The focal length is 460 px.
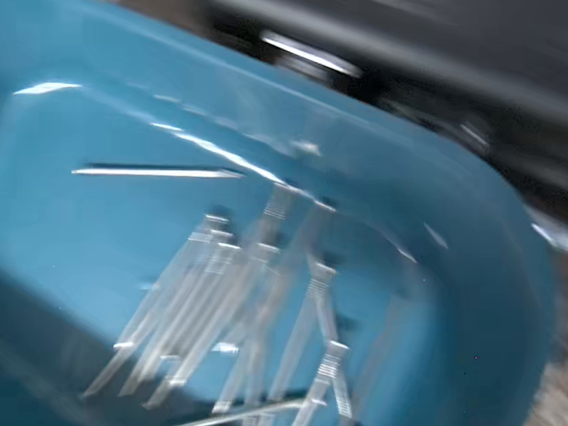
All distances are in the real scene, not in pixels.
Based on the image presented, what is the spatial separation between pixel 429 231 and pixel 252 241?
0.068m

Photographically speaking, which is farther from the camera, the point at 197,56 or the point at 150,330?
the point at 150,330

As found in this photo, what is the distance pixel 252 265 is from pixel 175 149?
0.062 metres

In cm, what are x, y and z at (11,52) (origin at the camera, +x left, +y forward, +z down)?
(12.6, 19.3, -7.1)

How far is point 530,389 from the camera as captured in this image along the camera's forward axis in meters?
0.149

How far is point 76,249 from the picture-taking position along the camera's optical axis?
0.211 m

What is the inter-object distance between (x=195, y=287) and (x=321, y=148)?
0.261 feet

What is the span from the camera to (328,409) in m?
0.205

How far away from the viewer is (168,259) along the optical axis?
21.2cm

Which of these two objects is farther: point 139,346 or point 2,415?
point 139,346

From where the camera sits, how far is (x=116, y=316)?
207 millimetres

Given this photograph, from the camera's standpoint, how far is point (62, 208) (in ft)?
0.698

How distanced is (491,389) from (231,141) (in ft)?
0.417

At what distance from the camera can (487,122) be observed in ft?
0.588

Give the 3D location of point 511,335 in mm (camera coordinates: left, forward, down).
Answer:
(-63, 161, 34)

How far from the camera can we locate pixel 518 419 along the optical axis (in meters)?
0.148

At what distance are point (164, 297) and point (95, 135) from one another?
8.3cm

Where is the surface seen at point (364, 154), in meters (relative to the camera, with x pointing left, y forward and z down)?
(-0.025, 0.176, -0.019)

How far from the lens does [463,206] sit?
167 millimetres

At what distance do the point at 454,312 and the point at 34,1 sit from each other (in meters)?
0.198

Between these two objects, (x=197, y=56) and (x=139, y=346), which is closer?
(x=197, y=56)
